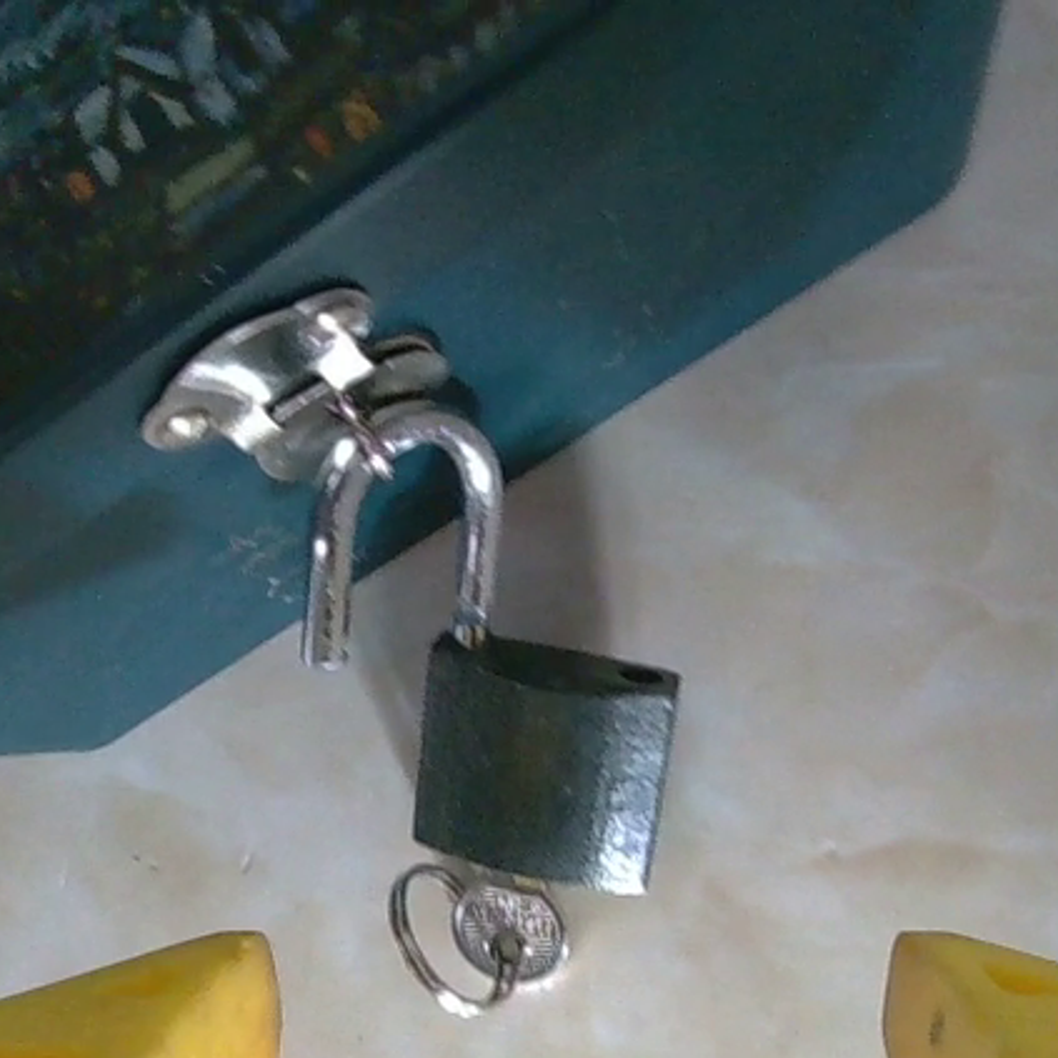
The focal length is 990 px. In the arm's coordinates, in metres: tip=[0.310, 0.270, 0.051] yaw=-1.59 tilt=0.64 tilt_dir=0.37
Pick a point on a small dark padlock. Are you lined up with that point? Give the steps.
Small dark padlock: pixel (544, 764)
Where the gripper would land if it went straight down: (663, 910)
Gap right in the picture ~ -0.010 m
Gap up in the picture ~ 0.021 m
Picture right, in the arm's axes = (cos(yaw), sin(yaw)) = (cos(-1.59), sin(-1.59)) = (-0.019, -1.000)
Picture up, in the arm's axes = (-sin(yaw), cos(yaw)) = (1.000, -0.019)
Move = gap right * picture right + gap up * picture up = -0.010 * (-0.019, -1.000) + 0.021 * (1.000, -0.019) = (0.021, 0.010) m
Target = tip + move = (0.310, 0.270) + (0.021, 0.010) = (0.331, 0.280) m
Length of the move = sqrt(0.021**2 + 0.010**2) = 0.023 m
Lined up (within 0.02 m)? 0.023 >= 0.02, so no
